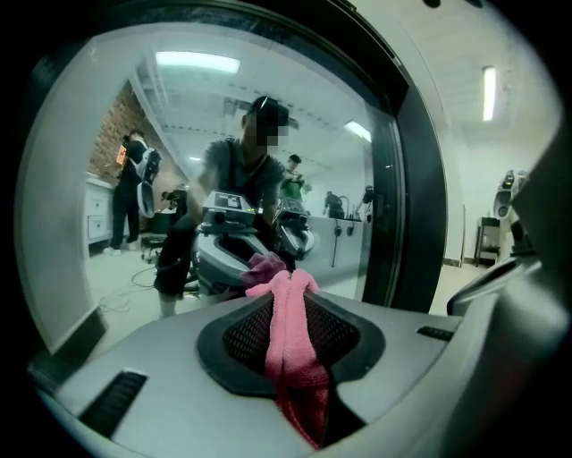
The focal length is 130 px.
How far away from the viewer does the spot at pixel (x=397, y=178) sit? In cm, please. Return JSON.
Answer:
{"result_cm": 26.9}
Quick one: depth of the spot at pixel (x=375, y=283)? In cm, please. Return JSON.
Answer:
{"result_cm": 30.6}
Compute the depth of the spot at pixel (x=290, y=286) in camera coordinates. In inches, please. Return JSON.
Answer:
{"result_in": 4.0}
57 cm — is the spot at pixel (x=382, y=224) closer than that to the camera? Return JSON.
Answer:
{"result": true}
